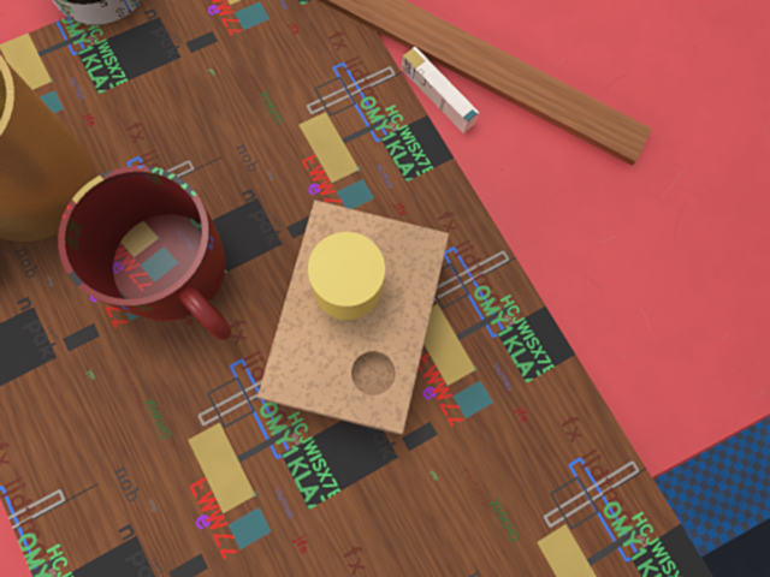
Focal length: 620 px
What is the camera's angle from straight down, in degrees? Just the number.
14
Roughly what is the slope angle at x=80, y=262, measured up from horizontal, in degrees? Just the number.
89
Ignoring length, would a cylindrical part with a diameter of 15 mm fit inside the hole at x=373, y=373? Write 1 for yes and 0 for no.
1
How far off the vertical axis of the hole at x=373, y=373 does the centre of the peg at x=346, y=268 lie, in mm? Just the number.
52
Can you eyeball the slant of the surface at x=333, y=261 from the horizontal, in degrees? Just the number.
0
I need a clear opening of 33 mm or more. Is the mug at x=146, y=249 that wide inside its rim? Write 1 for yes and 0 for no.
1
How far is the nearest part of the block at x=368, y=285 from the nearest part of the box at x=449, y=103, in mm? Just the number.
90
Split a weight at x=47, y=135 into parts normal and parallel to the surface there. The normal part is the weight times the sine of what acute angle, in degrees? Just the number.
1
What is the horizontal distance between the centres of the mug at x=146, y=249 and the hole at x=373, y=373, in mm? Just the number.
147
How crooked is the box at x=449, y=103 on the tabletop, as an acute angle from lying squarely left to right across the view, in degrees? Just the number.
49
